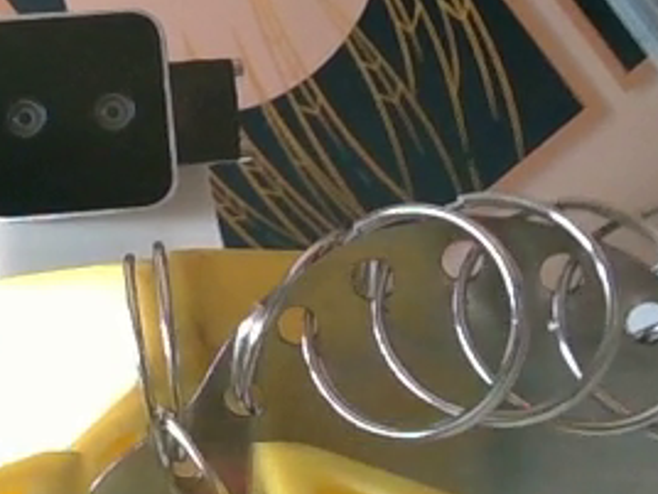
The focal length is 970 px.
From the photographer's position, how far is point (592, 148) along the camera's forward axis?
827 mm

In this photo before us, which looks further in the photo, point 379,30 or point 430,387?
point 379,30

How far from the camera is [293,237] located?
2.552 feet

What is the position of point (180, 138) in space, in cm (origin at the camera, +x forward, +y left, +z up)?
(20.3, 3.1, 2.3)

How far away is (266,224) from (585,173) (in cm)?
26.3

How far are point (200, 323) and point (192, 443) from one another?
13 mm

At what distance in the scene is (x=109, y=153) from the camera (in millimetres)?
194

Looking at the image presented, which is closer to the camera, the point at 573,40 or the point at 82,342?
the point at 82,342

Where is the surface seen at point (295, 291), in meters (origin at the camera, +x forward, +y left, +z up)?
(0.119, 0.004, -0.005)

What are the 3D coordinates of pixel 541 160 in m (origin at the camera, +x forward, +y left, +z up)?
(0.818, -0.167, 0.071)

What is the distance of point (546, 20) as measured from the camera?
802 millimetres

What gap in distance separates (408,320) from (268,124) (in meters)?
0.65

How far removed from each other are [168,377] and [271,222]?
668 millimetres

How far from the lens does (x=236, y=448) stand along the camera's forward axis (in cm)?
10.9

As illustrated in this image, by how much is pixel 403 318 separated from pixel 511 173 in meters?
0.71

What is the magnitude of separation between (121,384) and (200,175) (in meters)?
0.10

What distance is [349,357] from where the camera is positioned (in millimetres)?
121

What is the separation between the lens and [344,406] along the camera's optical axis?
0.12m

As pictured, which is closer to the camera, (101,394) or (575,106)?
(101,394)

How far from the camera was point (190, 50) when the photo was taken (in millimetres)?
736

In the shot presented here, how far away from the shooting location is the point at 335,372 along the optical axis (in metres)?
0.12
